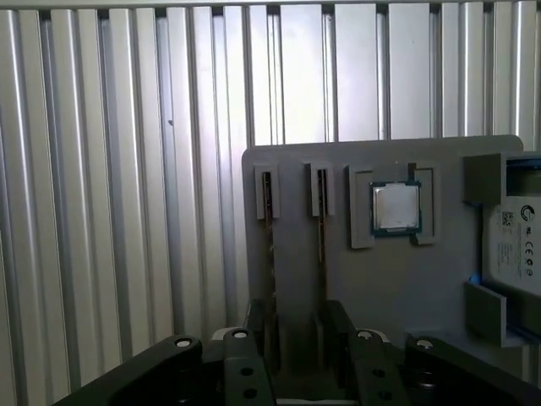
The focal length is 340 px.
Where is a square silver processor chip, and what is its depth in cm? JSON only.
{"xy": [395, 200], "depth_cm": 22.7}
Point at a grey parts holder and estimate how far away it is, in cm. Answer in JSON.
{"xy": [399, 285], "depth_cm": 24.2}
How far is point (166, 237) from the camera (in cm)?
24.2
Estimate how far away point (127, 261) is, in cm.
24.4
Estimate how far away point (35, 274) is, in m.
0.243
